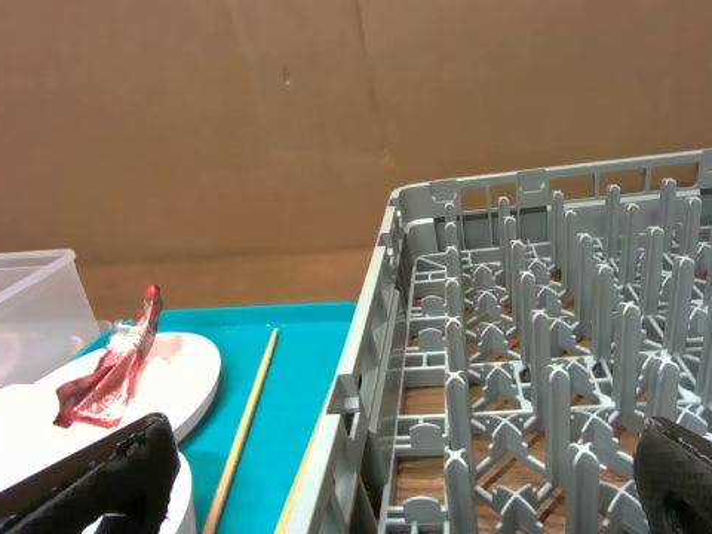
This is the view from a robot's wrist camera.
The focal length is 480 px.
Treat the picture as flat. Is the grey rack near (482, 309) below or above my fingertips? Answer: Above.
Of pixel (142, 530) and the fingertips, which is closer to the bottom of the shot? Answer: Pixel (142, 530).
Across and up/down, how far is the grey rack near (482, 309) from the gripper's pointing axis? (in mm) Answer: Right by 69 millimeters, then down by 146 millimeters.
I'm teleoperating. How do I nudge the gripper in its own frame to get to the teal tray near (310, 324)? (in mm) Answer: Left by 98 millimeters, then down by 189 millimeters, then forward by 352 millimeters.
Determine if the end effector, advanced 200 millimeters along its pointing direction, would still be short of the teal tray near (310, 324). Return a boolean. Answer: True
